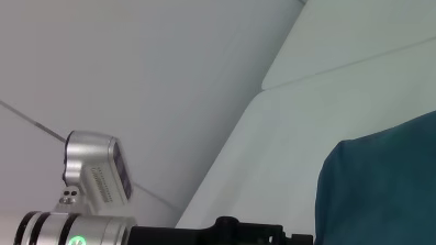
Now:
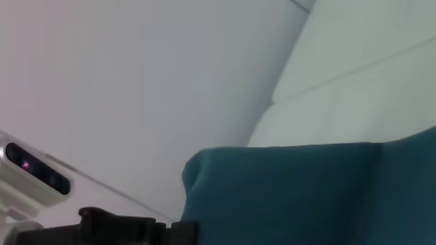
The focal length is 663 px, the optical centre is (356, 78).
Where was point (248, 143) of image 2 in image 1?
[235, 127]
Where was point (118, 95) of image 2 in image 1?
[111, 71]
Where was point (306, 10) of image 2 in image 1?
[302, 2]
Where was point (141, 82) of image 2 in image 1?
[134, 61]
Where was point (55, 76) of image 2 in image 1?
[51, 48]
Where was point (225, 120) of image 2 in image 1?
[214, 103]
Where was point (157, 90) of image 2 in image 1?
[150, 69]
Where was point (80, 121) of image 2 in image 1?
[73, 94]
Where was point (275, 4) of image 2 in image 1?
out of view
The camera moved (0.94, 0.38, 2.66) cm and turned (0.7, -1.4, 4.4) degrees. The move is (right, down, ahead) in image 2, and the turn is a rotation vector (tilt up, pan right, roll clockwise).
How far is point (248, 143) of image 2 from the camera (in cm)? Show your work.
Same point in image 1: (235, 127)
Lens distortion: small
Corrected for the turn = (235, 127) rotated by (-0.7, 1.4, -4.4) degrees = (256, 143)
Parallax in x = 256 - 248 = 8 px, too small to triangulate
Depth ≈ 102.5 cm
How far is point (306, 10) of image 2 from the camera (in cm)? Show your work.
Same point in image 1: (302, 2)
Lens distortion: small
Corrected for the turn = (302, 2) rotated by (-0.7, 1.4, -4.4) degrees = (313, 14)
Parallax in x = 313 - 306 = 7 px, too small to triangulate
Depth ≈ 116.8 cm
